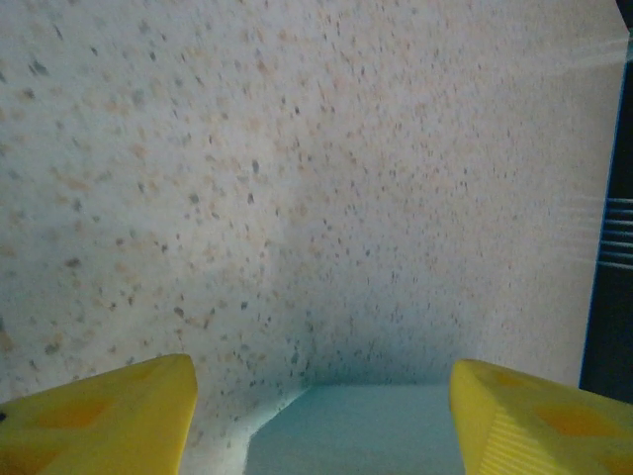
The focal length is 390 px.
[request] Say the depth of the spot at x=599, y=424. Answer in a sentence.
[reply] Seen from the camera, the spot at x=599, y=424 lies at a depth of 6.4 cm.
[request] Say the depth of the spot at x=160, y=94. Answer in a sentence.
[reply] Seen from the camera, the spot at x=160, y=94 lies at a depth of 11.5 cm.
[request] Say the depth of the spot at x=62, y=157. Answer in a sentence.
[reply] Seen from the camera, the spot at x=62, y=157 lies at a depth of 10.0 cm.
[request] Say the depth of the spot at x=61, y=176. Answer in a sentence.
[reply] Seen from the camera, the spot at x=61, y=176 lies at a depth of 10.0 cm.
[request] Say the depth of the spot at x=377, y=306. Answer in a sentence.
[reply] Seen from the camera, the spot at x=377, y=306 lies at a depth of 20.6 cm.
